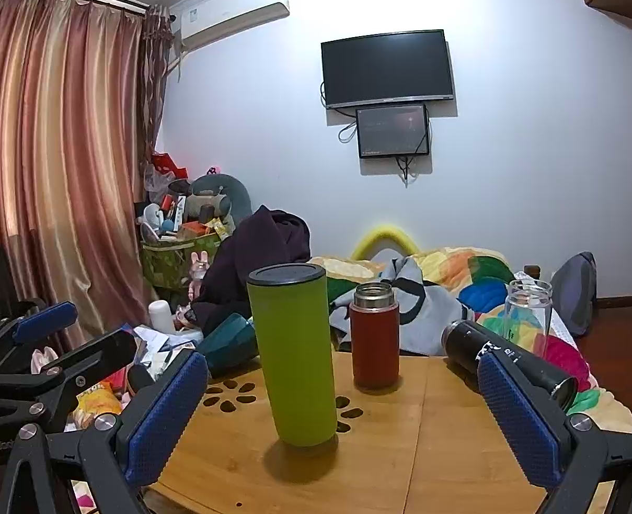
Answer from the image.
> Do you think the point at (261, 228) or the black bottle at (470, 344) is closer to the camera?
black bottle at (470, 344)
